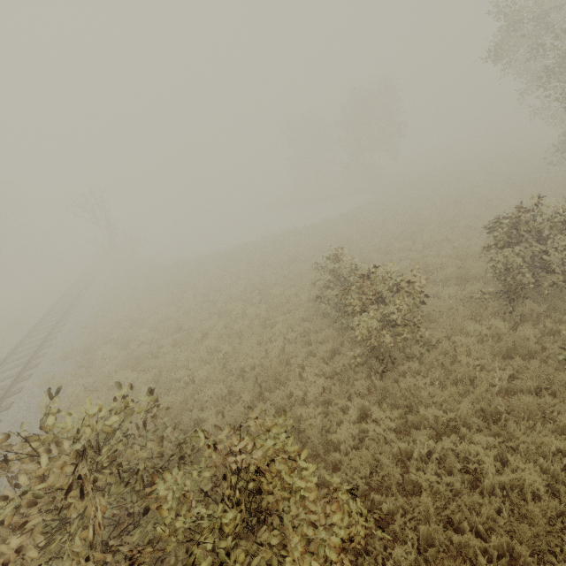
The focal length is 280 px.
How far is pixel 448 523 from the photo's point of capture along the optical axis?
4.39 m

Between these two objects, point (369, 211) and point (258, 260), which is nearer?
point (258, 260)

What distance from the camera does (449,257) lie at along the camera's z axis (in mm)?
12039

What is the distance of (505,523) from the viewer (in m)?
4.03

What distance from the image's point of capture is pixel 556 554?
11.4 feet

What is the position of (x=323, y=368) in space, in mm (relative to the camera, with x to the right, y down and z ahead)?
(1124, 2384, 7906)

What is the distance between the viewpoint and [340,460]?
5.61 m

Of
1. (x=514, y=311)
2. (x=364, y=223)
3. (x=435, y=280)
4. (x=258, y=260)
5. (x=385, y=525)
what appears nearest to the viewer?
(x=385, y=525)

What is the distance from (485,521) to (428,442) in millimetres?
1271

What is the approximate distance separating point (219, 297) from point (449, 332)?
11.0 meters

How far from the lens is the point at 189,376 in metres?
9.51

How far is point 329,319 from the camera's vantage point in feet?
32.6

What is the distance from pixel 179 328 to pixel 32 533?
422 inches

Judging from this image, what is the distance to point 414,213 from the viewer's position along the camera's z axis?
59.9ft

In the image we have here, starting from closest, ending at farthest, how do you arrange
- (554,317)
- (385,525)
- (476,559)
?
(476,559), (385,525), (554,317)

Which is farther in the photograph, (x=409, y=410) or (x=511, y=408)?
(x=409, y=410)

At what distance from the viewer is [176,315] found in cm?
1377

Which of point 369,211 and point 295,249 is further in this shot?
point 369,211

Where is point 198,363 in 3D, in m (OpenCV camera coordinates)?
(-2.92, 2.80, 9.78)

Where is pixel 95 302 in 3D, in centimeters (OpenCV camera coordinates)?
(-1328, 141, 2009)

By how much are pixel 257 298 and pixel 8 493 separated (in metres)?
10.6

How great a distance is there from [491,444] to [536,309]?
436 centimetres
